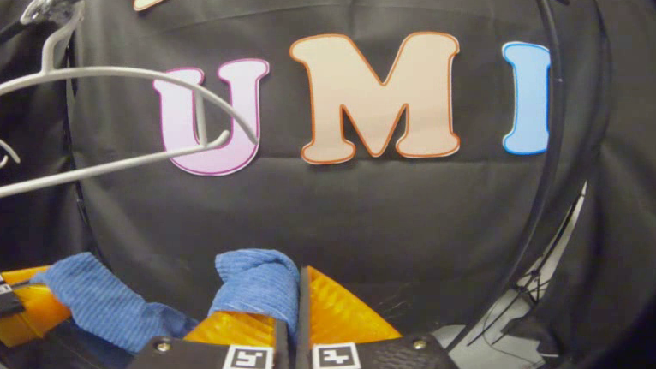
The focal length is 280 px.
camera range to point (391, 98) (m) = 0.52
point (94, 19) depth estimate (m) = 0.46
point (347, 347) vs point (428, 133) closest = point (347, 347)
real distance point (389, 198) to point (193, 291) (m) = 0.65
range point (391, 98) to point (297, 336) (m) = 0.53
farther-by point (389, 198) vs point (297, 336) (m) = 0.51
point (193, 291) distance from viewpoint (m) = 0.71
